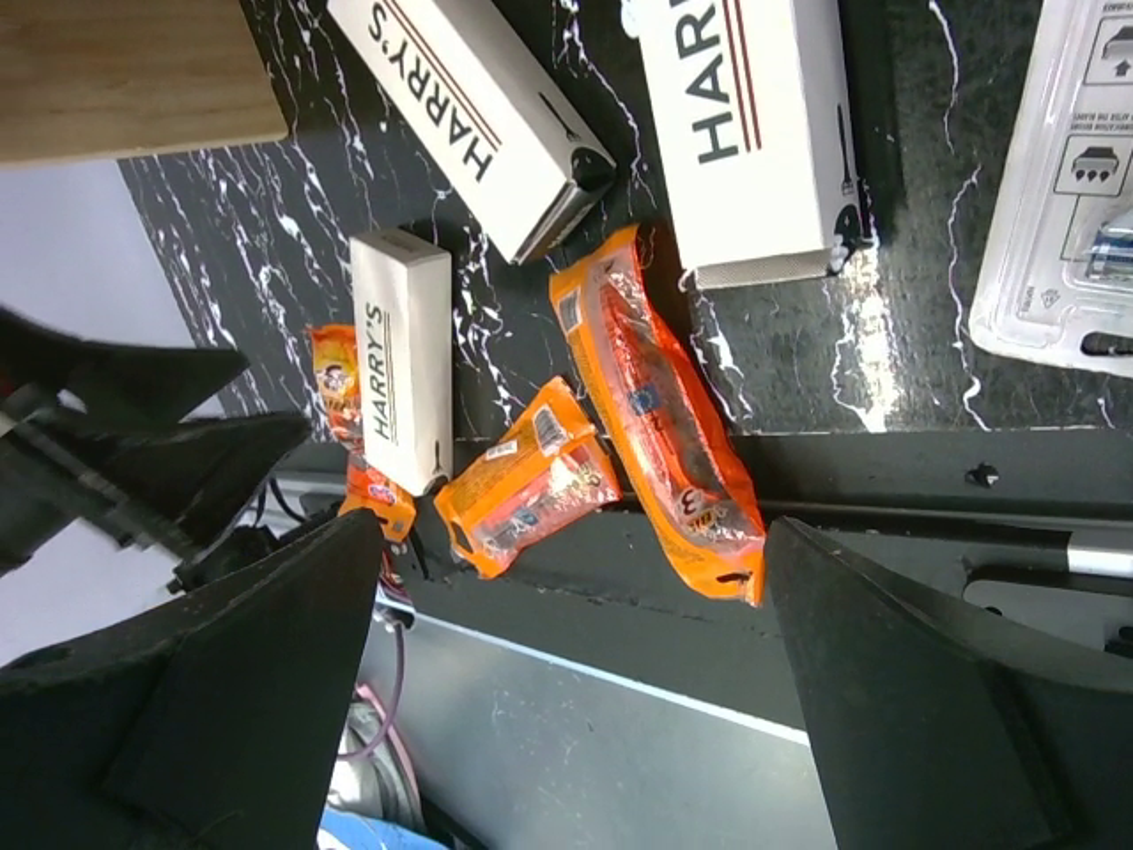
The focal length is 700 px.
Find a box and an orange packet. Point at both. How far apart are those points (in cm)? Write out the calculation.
Box: pixel (482, 105), depth: about 29.5 cm
Orange packet: pixel (694, 487), depth: about 31.0 cm
Gap across the image: about 18.9 cm
Depth gap = 31.0 - 29.5 = 1.5 cm
Distance = sqrt(gap across the image^2 + depth gap^2) = sqrt(18.9^2 + 1.5^2) = 19.0 cm
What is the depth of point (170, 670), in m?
0.07
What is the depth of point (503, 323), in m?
0.39
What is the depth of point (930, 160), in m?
0.22
